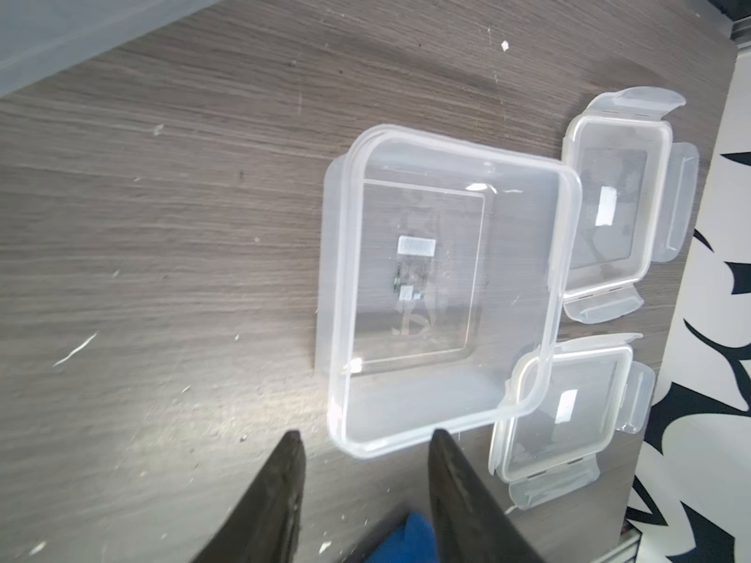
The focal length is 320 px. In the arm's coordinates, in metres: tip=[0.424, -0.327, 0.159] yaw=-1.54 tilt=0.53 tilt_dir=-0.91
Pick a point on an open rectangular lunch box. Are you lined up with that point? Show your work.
Open rectangular lunch box: pixel (437, 293)
Spot straight below the gripper: (273, 319)
Error right in the picture: about 0.138 m
Error up in the picture: about 0.004 m
Picture right, in the arm's axes = (cos(yaw), sin(yaw)) = (cos(-1.54), sin(-1.54)) = (0.031, -1.000)
Picture up, in the arm's axes = (-sin(yaw), cos(yaw)) = (1.000, 0.031)
Move = error right * picture right + error up * picture up = 0.138 * (0.031, -1.000) + 0.004 * (1.000, 0.031) = (0.008, -0.138) m
Goal = tip + move = (0.424, -0.327) + (0.008, -0.138) = (0.432, -0.465) m
Length of the move = sqrt(0.008^2 + (-0.138)^2) = 0.138 m
Lined up (within 0.02 m)? 0.138 >= 0.02, so no
